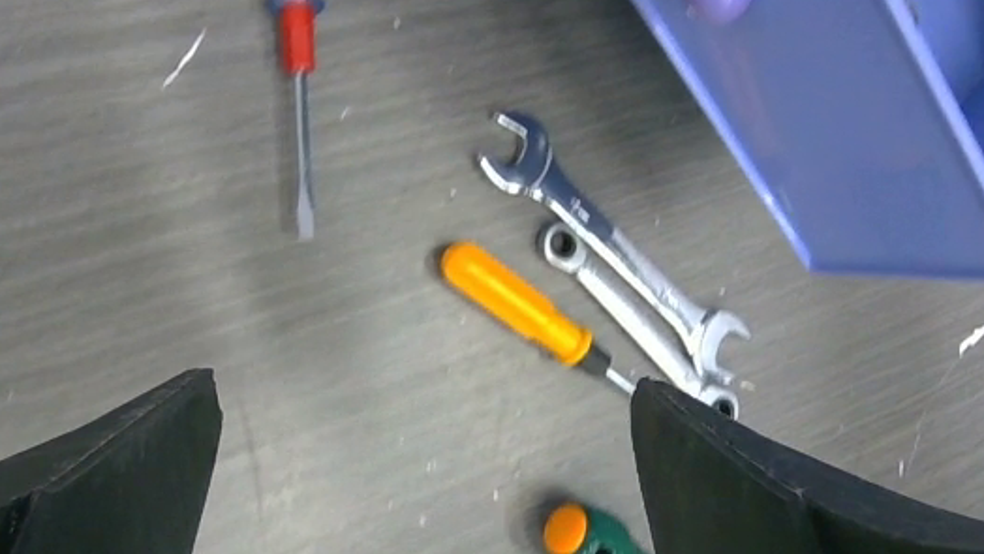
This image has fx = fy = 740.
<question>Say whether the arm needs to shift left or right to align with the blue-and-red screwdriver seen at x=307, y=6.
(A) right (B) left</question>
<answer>(B)</answer>
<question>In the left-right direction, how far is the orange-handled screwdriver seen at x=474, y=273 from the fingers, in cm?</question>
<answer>Right: 1.8 cm</answer>
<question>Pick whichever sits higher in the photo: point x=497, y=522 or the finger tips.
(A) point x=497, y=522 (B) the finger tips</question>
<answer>(B)</answer>
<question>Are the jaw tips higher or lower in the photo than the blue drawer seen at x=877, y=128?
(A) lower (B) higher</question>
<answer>(A)</answer>
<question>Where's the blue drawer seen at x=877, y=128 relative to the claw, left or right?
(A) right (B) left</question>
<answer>(A)</answer>
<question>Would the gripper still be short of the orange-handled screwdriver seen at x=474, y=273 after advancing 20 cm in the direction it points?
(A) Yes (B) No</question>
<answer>(B)</answer>
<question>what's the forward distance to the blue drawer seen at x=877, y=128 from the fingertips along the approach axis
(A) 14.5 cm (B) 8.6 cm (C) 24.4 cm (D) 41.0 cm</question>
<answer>(B)</answer>
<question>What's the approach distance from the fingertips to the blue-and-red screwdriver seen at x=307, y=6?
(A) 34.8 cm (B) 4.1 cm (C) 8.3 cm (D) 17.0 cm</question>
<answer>(D)</answer>
